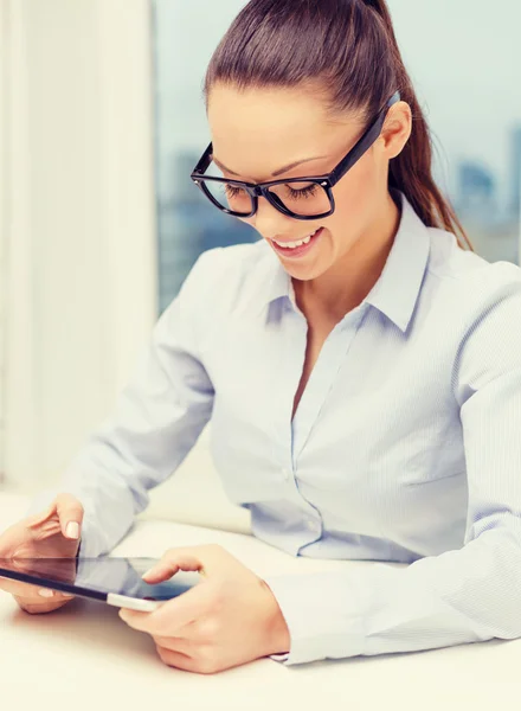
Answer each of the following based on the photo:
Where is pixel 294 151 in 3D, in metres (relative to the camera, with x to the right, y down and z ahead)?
(0.04, -0.22, 1.01)

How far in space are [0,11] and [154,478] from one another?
1.60 metres

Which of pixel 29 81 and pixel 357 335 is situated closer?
pixel 357 335

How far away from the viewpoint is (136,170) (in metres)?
2.76

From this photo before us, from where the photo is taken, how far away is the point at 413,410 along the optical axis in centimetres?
112

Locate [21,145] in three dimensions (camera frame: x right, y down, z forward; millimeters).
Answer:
(-624, -550, 2451)

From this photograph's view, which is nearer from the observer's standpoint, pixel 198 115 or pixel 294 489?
pixel 294 489

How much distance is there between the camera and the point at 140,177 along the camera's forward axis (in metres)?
2.76

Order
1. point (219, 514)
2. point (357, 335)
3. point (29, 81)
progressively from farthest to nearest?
point (29, 81), point (219, 514), point (357, 335)

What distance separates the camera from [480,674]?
853 mm

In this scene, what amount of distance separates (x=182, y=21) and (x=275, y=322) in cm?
171

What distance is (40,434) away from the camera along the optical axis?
272cm

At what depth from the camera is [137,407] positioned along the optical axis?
4.48 ft

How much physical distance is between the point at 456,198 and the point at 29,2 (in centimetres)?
125

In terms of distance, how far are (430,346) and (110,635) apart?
49 cm

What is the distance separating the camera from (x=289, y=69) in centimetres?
102

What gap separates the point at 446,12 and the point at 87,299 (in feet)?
4.17

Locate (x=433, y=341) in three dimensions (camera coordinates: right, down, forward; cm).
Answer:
(21, -2, 111)

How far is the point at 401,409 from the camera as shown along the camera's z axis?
112cm

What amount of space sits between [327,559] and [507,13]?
1.64 meters

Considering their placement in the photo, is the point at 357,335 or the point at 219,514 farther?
the point at 219,514

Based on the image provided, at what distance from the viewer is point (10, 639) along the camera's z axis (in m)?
0.92

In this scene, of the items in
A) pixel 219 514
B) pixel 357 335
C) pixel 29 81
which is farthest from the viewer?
pixel 29 81
